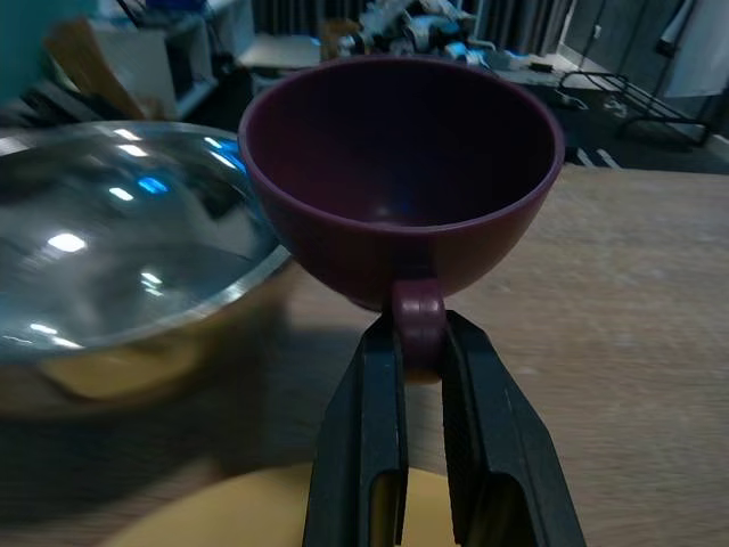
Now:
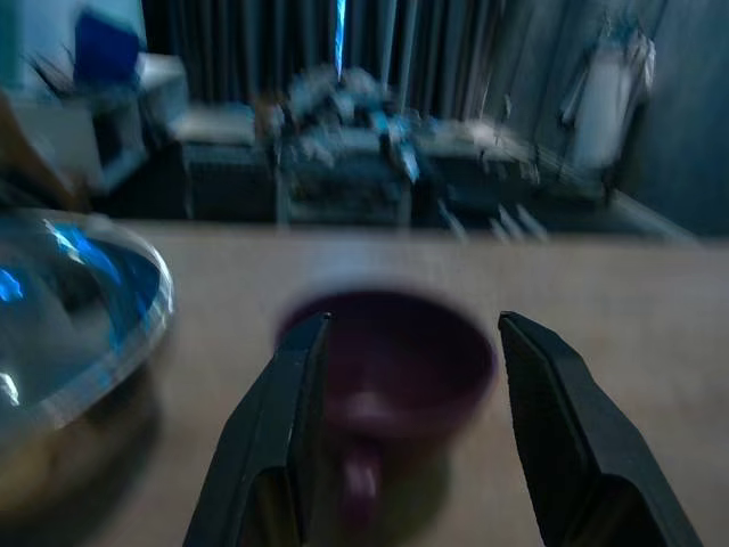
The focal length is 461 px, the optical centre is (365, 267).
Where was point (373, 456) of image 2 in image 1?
moved
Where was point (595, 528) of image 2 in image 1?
on the gripper
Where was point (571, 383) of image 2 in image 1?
on the gripper
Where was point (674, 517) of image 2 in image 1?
on the gripper
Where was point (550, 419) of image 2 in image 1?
on the gripper
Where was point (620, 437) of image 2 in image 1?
on the gripper
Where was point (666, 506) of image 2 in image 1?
on the gripper
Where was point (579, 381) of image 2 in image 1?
on the gripper
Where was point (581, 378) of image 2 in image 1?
on the gripper
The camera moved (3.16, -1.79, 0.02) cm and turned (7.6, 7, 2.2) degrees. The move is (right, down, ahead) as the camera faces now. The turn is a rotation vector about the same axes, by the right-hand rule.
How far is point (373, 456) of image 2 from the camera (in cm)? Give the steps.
Same point in image 1: it moved, so can't triangulate
Depth ≈ 17.0 cm
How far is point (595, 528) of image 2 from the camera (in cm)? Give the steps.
Same point in image 1: it moves with the camera, so can't triangulate
Depth ≈ 6.9 cm
